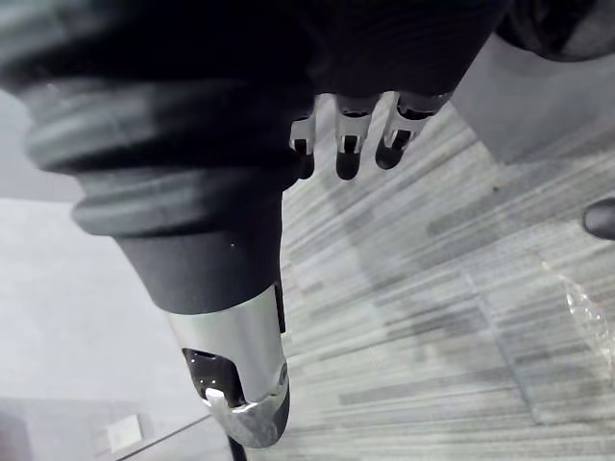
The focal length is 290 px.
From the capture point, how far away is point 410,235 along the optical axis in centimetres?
64.0

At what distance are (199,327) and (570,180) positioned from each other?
623 mm

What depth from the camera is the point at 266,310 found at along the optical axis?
0.213ft

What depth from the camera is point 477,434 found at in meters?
0.55

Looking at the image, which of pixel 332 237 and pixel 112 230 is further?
pixel 332 237

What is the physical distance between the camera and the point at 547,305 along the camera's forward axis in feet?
1.59

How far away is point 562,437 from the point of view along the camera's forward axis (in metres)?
0.47

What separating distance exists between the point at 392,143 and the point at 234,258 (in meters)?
0.13

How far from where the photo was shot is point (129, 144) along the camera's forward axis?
4.3 centimetres

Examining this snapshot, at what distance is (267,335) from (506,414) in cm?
65.7

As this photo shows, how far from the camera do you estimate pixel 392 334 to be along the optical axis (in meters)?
0.67

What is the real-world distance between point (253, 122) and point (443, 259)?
0.62m

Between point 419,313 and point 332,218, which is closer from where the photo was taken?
point 419,313

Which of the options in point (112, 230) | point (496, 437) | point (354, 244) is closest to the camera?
point (112, 230)

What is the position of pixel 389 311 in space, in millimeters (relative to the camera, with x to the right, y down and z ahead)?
(209, 163, 675)

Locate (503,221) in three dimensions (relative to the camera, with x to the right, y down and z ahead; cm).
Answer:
(36.7, -3.6, 52.5)

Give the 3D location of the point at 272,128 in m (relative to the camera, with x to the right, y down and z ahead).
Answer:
(-0.005, -0.021, 0.055)

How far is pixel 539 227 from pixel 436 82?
0.54m

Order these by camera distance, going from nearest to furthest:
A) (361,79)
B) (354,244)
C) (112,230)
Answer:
(112,230) < (361,79) < (354,244)

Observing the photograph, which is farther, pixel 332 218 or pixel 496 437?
pixel 332 218

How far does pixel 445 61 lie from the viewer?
3.26 inches

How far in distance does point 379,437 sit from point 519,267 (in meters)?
0.51

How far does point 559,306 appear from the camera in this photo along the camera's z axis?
0.47 m
